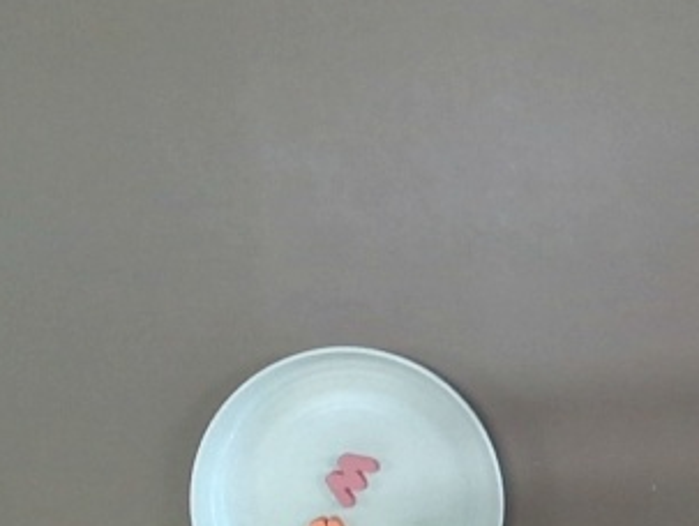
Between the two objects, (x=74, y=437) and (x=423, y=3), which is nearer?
(x=423, y=3)

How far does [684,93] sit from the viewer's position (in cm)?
54.1

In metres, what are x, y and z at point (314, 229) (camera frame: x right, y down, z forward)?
(-0.020, -0.021, 0.588)

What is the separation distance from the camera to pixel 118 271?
0.614 metres

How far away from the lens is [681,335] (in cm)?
54.1

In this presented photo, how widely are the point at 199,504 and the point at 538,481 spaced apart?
0.706 ft

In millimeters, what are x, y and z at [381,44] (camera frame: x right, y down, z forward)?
(22, -138, 579)

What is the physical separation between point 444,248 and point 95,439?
26.3 centimetres

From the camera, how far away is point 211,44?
601 mm

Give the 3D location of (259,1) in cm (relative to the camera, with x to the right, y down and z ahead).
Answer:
(-5.4, -16.6, 59.5)

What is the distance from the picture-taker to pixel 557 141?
0.557 meters

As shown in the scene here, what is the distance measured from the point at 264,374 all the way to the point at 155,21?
0.778 feet

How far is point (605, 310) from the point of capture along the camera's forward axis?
0.551 m

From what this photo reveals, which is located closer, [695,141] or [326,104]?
[695,141]

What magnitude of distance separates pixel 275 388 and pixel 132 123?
195 mm

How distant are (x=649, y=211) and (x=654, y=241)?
1.9cm

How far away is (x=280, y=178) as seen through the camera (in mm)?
592

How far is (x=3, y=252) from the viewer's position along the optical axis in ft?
2.063

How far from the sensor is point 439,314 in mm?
572

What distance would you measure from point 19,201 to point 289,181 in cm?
17.9

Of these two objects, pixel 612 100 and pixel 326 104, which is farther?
pixel 326 104
